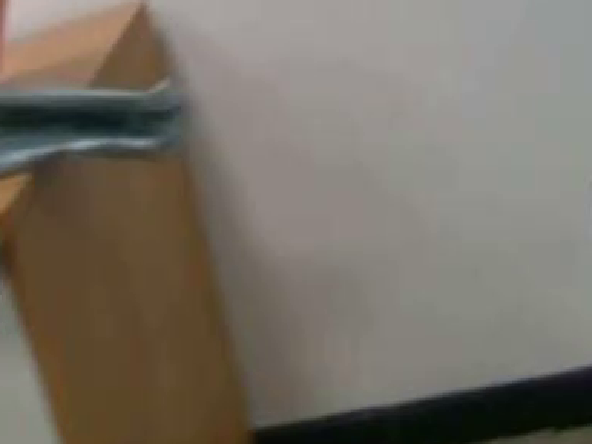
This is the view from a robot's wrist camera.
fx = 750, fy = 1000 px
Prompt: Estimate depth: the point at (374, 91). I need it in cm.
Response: 70.6 cm

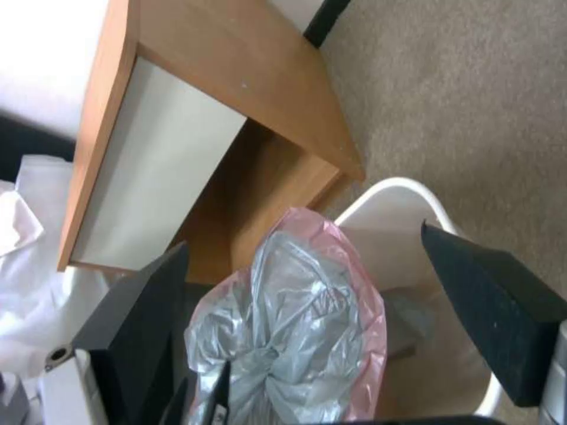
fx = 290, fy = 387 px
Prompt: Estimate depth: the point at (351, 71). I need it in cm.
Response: 65.9 cm

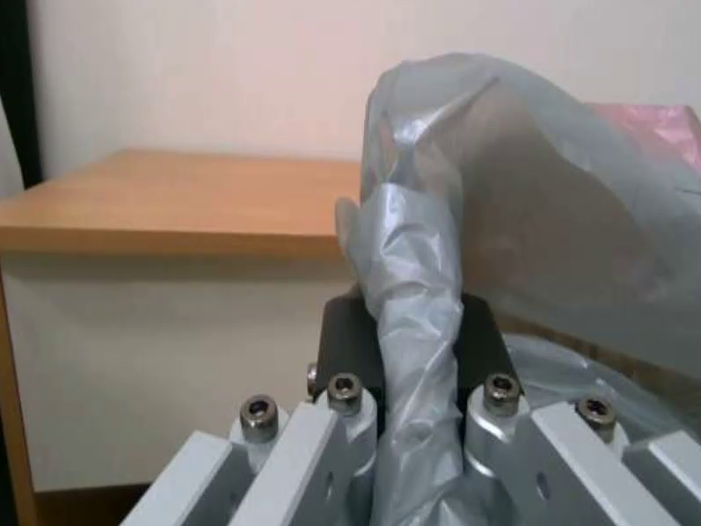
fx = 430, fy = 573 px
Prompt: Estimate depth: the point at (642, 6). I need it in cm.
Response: 67.4 cm

